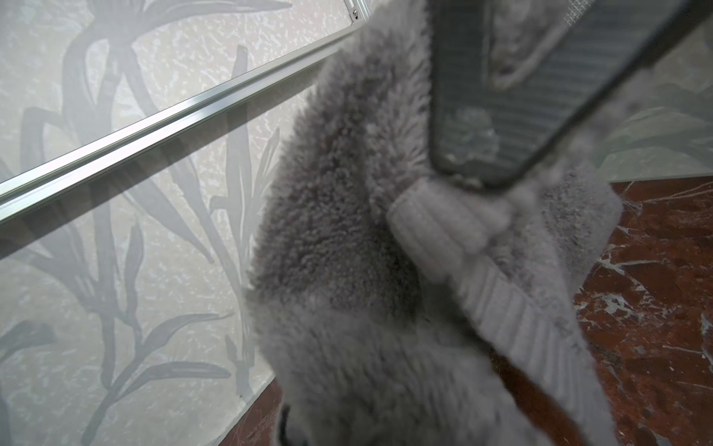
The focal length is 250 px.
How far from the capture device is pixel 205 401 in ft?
1.31

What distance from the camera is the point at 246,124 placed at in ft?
1.42

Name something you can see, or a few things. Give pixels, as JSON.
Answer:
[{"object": "grey towel", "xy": [347, 231]}]

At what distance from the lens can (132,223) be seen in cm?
34.8

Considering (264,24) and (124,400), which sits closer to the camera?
(124,400)

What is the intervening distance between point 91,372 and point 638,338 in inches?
24.20

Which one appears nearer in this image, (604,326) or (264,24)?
(604,326)

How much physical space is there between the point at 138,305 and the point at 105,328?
0.04 meters

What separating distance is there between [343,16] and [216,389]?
0.71 m

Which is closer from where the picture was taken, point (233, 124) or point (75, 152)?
point (75, 152)

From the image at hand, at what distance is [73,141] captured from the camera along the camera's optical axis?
313mm

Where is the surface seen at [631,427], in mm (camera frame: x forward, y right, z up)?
(190, 210, -147)

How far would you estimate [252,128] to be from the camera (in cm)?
44.0

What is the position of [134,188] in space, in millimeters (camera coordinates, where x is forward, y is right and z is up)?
(348, -307, 44)

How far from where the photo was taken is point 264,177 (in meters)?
0.45

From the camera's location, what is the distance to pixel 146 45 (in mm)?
354

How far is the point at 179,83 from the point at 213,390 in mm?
453

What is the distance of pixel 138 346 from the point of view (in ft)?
1.16
